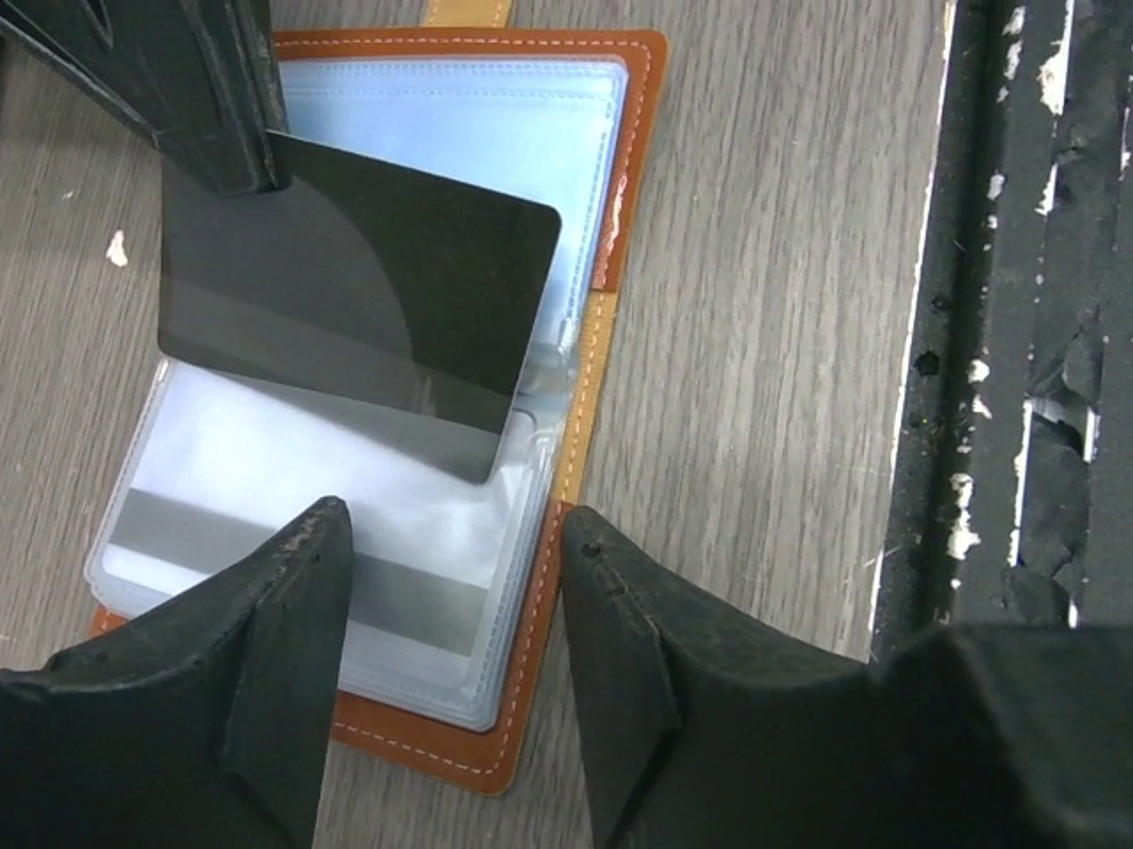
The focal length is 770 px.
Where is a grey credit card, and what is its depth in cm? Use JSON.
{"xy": [354, 282], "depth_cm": 14.8}
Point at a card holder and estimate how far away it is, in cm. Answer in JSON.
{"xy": [507, 110], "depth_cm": 16.5}
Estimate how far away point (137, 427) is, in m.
0.19
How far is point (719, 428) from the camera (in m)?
0.15
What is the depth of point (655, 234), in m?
0.16
